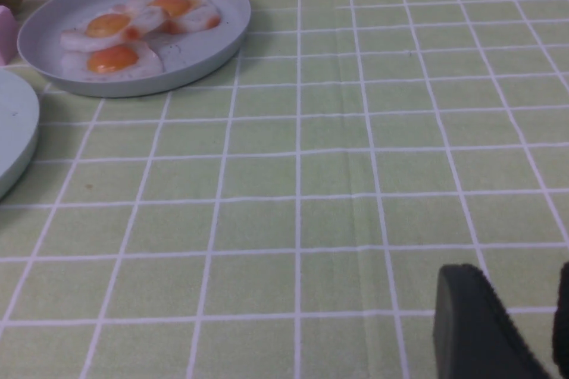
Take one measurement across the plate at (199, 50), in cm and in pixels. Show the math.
Real size ≈ 18.2 cm
Edge pixels: (20, 53), (250, 15)
Size in the image = √((250 - 20)² + (53 - 15)²) = 233 px
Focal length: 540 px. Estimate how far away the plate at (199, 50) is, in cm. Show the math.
Depth = focal length · real size / size in the image = 540 · 18.2 / 233 = 42.2 cm
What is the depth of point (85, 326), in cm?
26.2
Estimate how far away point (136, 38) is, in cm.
44.5
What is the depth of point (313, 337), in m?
0.25
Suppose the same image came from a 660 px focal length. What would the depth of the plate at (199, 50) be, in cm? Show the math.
Depth = focal length · real size / size in the image = 660 · 18.2 / 233 = 51.6 cm
